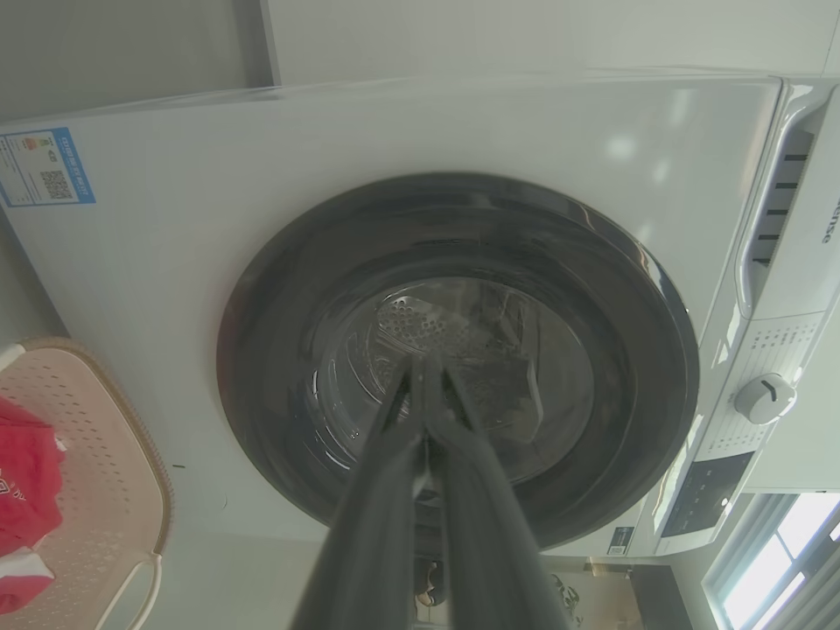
gripper aperture needed for the white dial in inches? Use a full sentence.

To fit around the white dial, the fingers should spread 2.1 inches.

Say the depth of the white dial. Answer in inches. Use a full sentence.

The distance between the lens and the white dial is 17.3 inches.

